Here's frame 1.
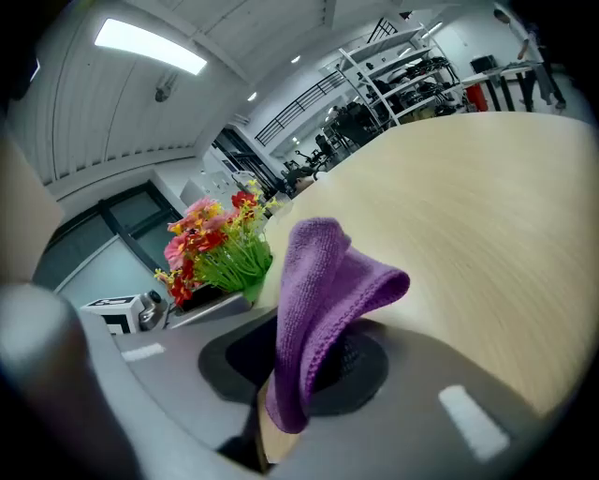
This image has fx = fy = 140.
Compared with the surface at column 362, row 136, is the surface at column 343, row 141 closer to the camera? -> no
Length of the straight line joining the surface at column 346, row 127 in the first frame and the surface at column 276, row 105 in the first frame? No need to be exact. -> 19 feet
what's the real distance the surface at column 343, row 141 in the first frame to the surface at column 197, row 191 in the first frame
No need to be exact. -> 17 feet
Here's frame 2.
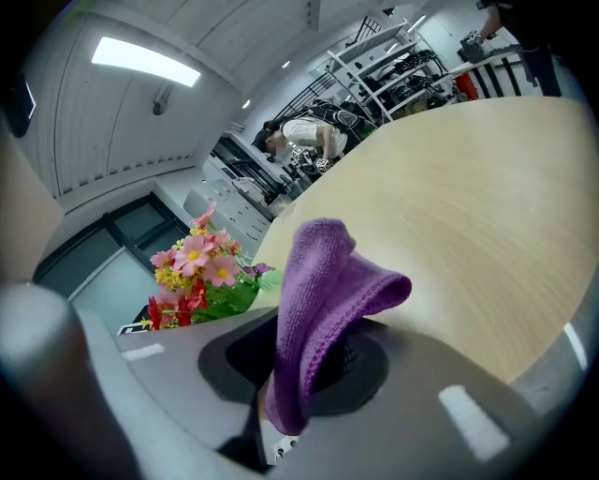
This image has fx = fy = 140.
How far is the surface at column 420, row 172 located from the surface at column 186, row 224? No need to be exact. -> 9 feet
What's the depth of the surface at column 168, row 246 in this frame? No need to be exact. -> 6 feet
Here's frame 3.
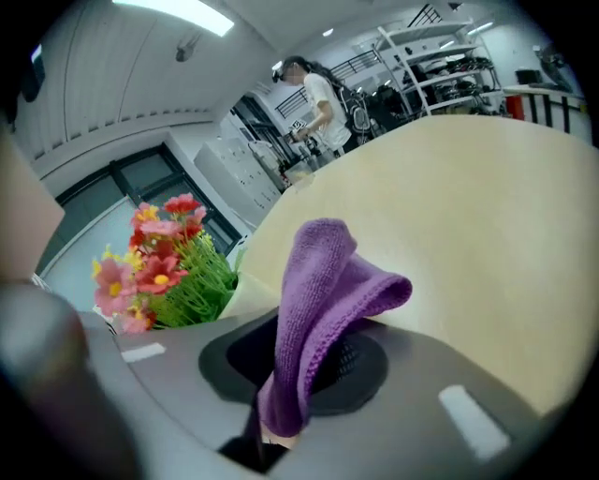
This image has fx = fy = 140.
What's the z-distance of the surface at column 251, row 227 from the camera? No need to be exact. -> 8 feet
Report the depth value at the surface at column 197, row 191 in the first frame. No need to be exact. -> 6 feet
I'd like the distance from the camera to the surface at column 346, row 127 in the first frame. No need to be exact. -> 5 feet
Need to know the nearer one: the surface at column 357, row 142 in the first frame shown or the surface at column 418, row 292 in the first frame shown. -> the surface at column 418, row 292 in the first frame shown
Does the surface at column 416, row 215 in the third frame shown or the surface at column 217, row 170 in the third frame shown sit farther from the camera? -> the surface at column 217, row 170 in the third frame shown
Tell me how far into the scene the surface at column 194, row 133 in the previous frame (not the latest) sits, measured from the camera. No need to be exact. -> 7 feet
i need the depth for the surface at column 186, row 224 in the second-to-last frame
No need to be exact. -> 7 feet
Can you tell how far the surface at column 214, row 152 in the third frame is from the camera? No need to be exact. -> 5 feet
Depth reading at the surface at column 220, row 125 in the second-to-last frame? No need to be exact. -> 7 feet
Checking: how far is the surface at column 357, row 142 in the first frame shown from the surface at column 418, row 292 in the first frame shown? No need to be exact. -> 7 feet
